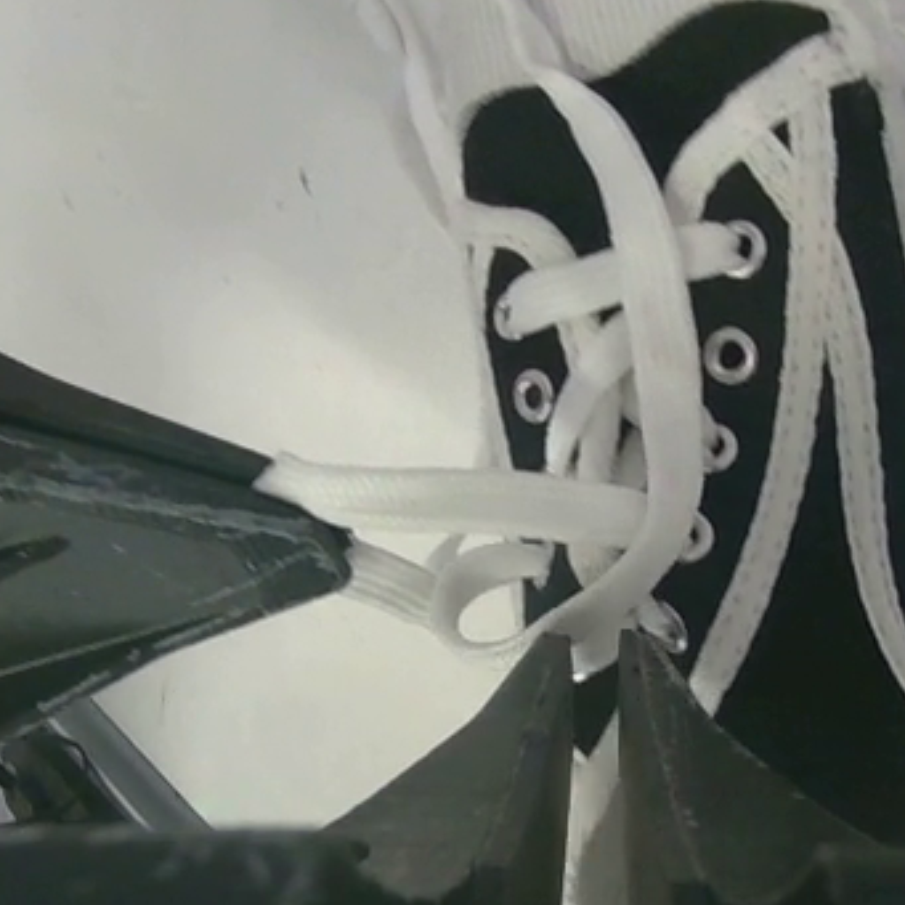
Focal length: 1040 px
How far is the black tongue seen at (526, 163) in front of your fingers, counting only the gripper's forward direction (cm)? Estimated 8.1 centimeters.
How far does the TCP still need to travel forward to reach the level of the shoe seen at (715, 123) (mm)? I'd say 63 millimeters.
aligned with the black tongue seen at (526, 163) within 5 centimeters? yep
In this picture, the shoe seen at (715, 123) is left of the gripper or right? Right.
